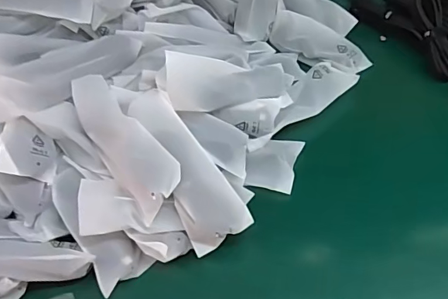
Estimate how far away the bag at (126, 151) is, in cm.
40.9
